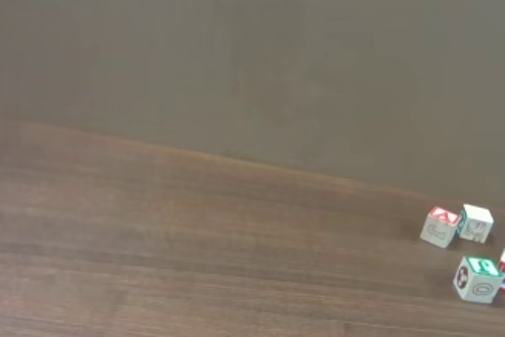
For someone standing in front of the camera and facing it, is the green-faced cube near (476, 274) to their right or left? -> left
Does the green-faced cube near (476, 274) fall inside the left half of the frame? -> no
